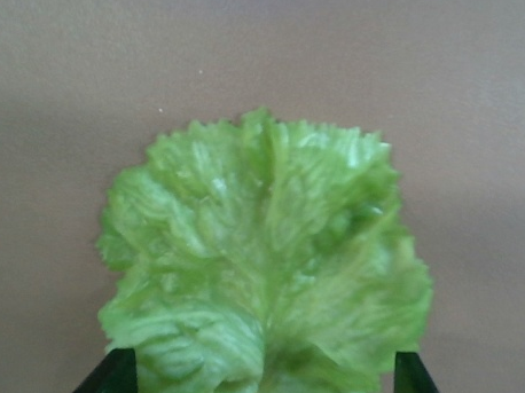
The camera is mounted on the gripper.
**Question:** In the wrist camera image, what side-to-side and up-down translation aligns the tool tip with the lettuce?
**Answer:** Translate 0.1 inches to the left and 1.0 inches up.

**Question:** Find the depth of the lettuce.
**Answer:** 6.4 inches, roughly.

